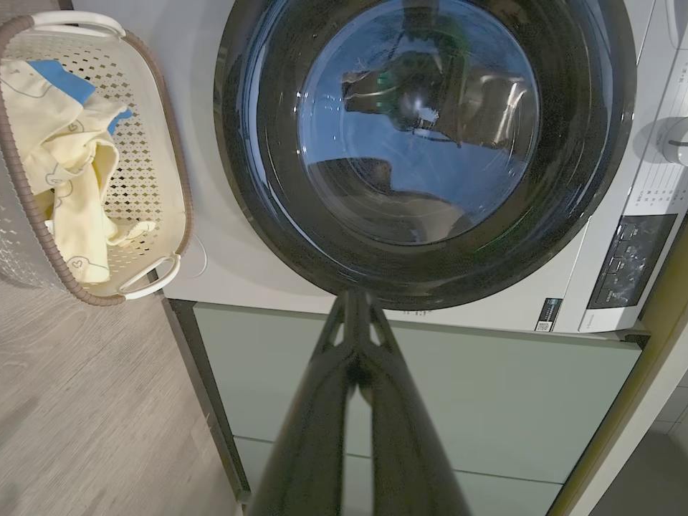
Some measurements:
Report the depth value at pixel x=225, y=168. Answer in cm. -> Approximately 47.1 cm
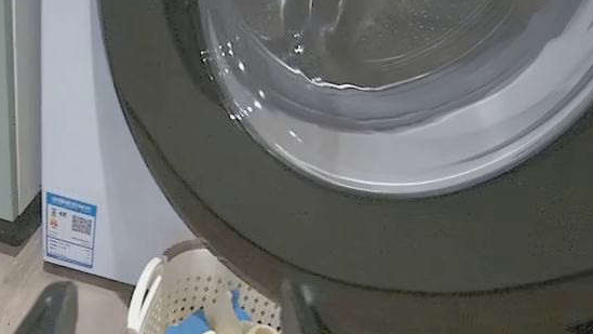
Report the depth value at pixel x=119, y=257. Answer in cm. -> Approximately 65.3 cm
